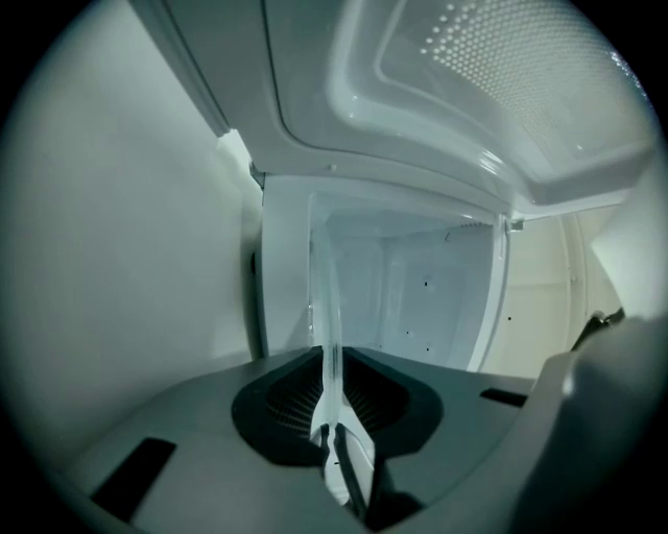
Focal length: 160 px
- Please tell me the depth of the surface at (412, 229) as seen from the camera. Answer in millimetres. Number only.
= 227
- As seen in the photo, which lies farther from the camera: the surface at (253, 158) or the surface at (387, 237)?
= surface at (387, 237)
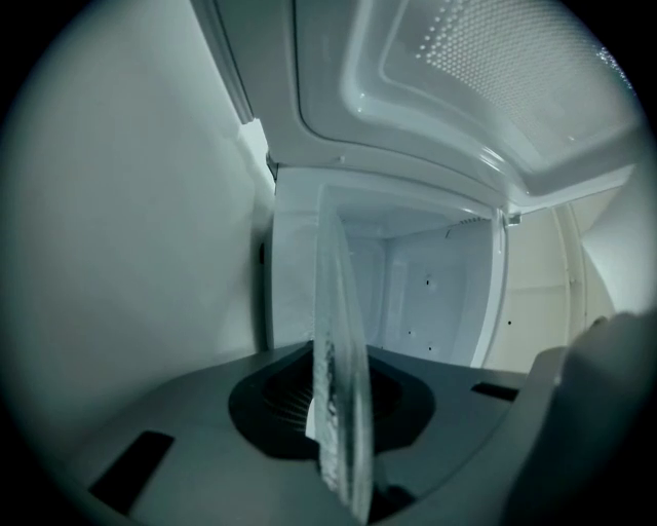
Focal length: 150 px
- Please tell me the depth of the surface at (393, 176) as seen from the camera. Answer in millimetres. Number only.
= 90
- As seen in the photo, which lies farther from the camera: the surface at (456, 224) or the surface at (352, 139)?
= surface at (456, 224)
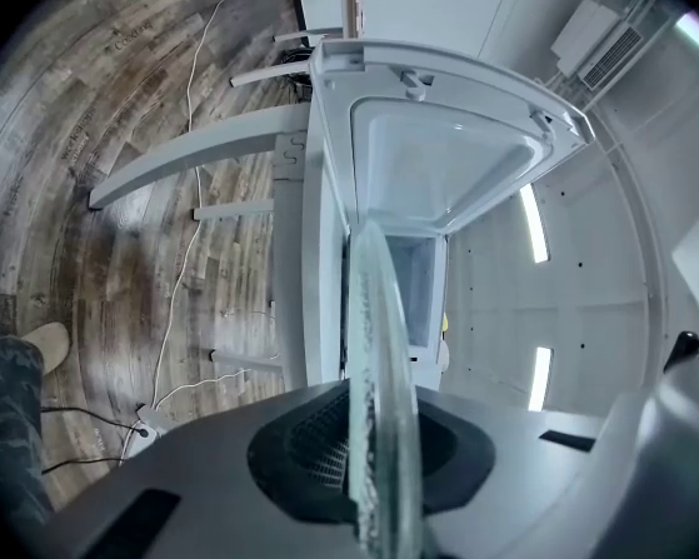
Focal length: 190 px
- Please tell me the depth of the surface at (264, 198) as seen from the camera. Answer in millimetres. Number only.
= 1362
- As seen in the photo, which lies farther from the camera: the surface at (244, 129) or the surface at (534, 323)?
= surface at (534, 323)
